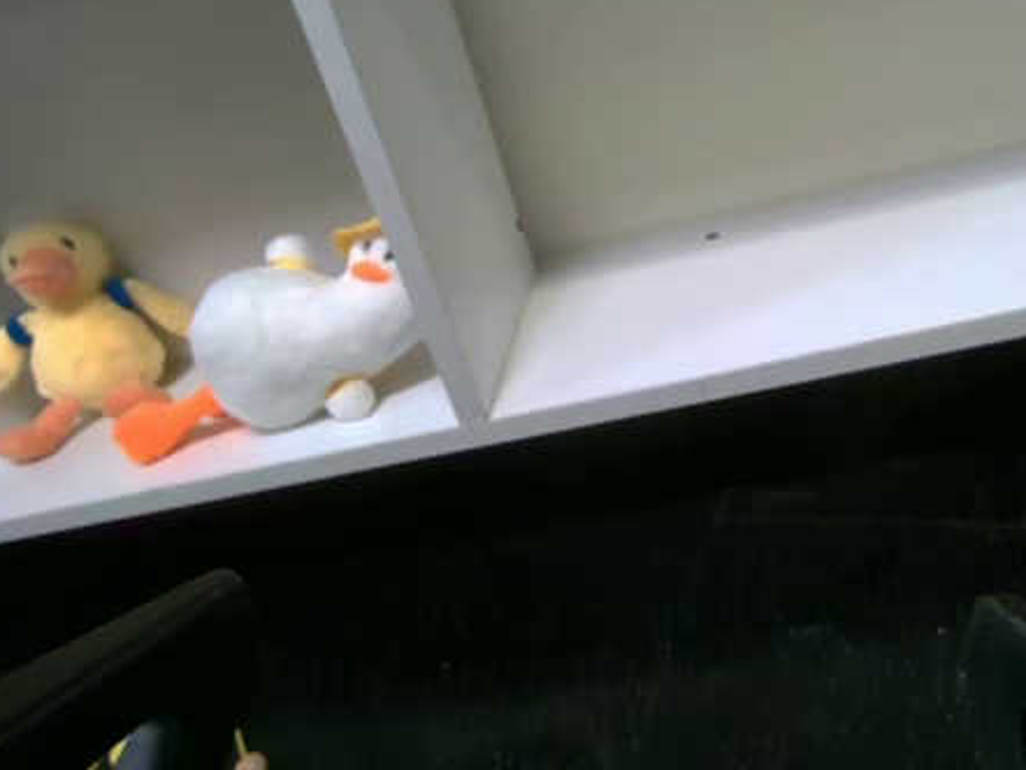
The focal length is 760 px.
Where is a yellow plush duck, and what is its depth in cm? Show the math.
Location: (82, 337)
Opposite edges: (62, 443), (103, 245)
Size in pixels = sqrt((103 - 62)^2 + (443 - 245)^2) = 202 px
Actual size ≈ 11.2 cm
Depth = focal length * actual size / size in pixels = 760 * 11.2 / 202 = 42.1 cm
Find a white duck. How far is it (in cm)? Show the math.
Location: (300, 330)
Opposite edges: (241, 269), (275, 428)
Size in pixels = sqrt((275 - 241)^2 + (428 - 269)^2) = 163 px
Actual size ≈ 7.5 cm
Depth = focal length * actual size / size in pixels = 760 * 7.5 / 163 = 35.0 cm
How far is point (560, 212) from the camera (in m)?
0.468
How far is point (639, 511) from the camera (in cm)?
38.2
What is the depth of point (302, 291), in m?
0.341
